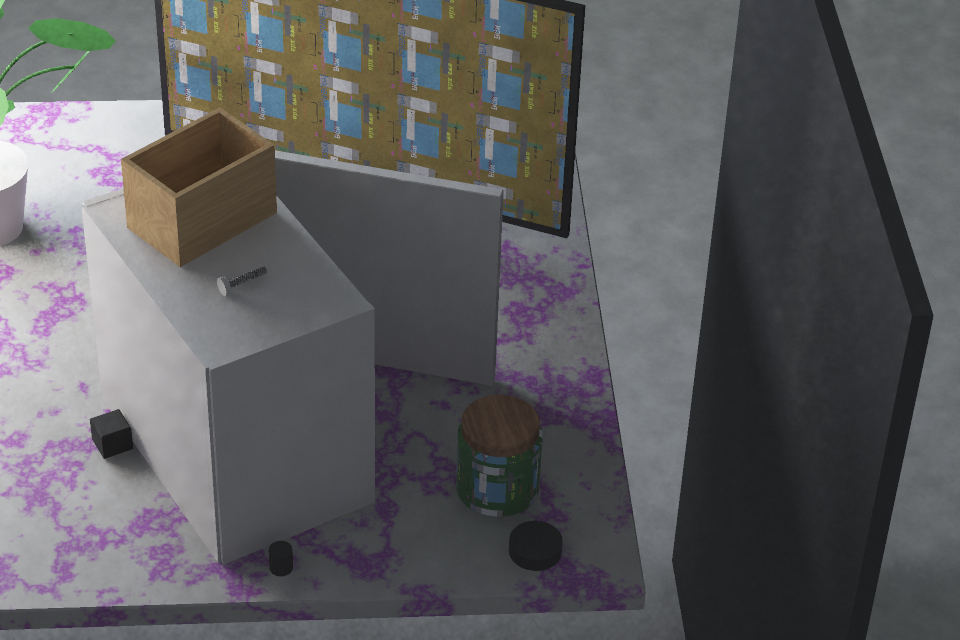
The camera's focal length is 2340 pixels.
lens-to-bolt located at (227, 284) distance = 226 centimeters
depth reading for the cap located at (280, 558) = 234 centimeters
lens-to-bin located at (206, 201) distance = 228 centimeters
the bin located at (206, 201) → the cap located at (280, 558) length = 37 centimeters
